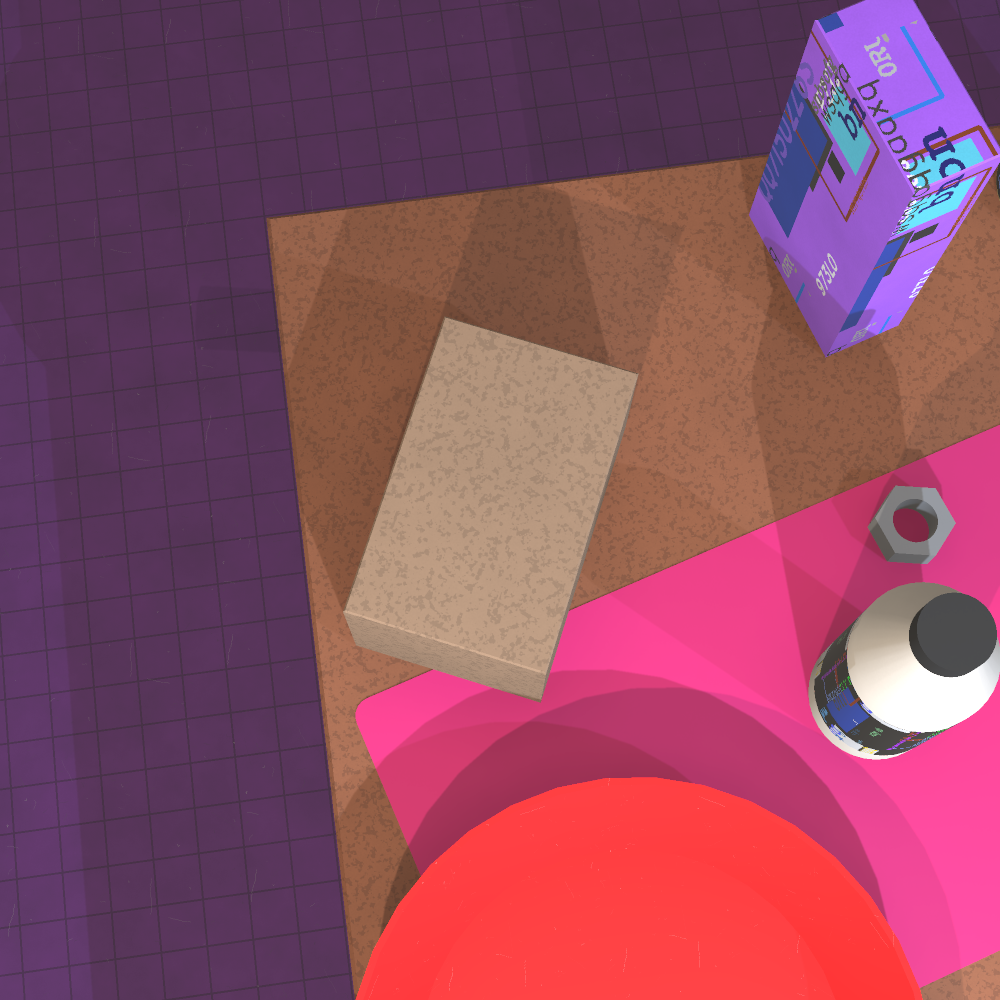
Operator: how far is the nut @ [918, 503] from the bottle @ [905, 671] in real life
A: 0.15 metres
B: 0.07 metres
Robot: A
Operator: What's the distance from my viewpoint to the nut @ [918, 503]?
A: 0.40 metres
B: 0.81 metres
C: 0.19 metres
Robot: B
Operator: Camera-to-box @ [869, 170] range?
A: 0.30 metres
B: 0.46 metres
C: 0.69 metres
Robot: C
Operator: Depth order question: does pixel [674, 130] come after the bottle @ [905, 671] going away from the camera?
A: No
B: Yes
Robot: B
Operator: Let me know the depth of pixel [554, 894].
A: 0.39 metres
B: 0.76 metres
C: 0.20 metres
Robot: B
